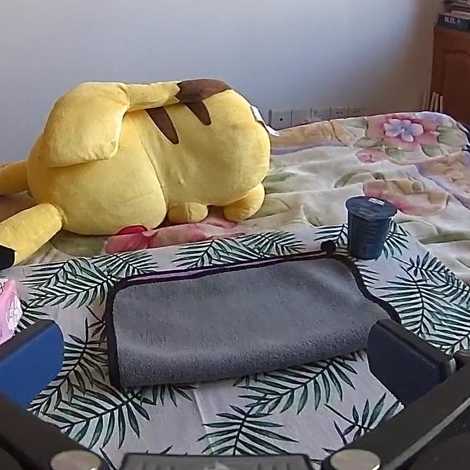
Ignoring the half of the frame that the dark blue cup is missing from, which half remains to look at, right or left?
right
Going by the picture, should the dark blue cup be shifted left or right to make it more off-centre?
right
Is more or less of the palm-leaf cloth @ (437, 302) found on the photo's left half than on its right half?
less
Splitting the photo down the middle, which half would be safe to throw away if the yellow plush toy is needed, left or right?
right
